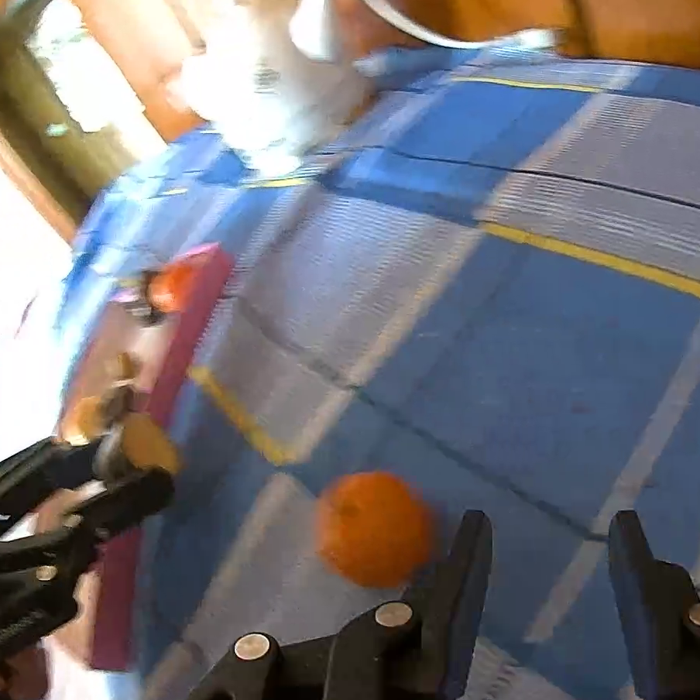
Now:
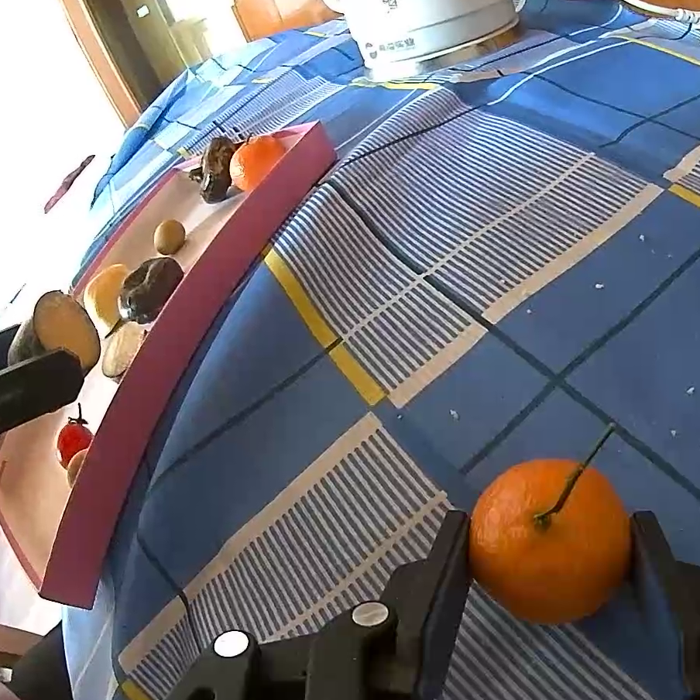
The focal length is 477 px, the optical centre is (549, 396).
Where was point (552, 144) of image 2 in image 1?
[390, 213]
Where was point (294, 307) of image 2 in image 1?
[220, 405]
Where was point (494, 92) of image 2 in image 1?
[348, 173]
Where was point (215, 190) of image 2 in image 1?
[149, 318]
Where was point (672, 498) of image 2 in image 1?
[488, 491]
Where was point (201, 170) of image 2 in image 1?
[135, 302]
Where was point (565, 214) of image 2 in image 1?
[401, 277]
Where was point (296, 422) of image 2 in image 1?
[239, 492]
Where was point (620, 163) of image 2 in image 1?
[444, 216]
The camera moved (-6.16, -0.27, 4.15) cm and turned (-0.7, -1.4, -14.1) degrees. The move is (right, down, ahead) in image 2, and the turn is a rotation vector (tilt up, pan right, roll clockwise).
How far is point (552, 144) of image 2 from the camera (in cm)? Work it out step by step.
Same point in image 1: (390, 213)
Lens distortion: too large to triangulate
Depth ≈ 22.4 cm
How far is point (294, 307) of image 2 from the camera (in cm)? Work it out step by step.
Same point in image 1: (220, 405)
Lens distortion: too large to triangulate
Depth ≈ 17.5 cm
